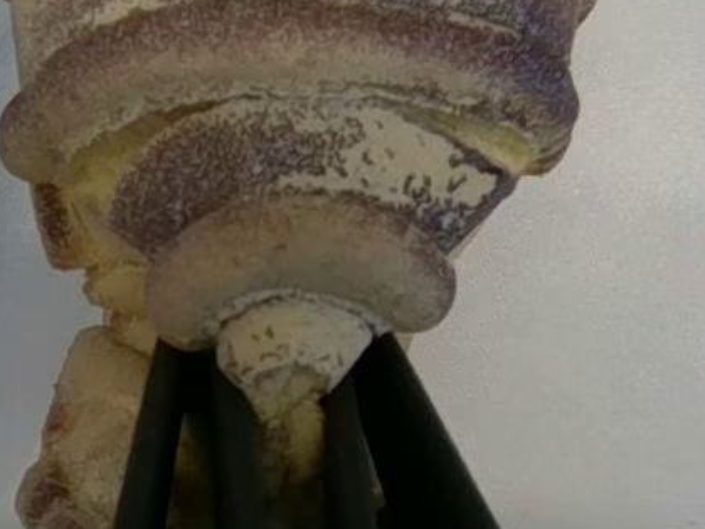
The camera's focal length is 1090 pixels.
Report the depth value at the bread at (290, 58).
About 9.4 cm from the camera.
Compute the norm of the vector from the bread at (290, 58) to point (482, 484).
Roughly 9.8 cm.
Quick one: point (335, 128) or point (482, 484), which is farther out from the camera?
Point (482, 484) lies farther out.
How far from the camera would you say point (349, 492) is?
I'd say 9.2 cm.
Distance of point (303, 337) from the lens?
Looks like 9.9 cm.
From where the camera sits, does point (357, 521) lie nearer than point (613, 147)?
Yes.
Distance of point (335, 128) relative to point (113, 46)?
Around 2.1 cm.
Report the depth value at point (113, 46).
Approximately 9.4 cm.
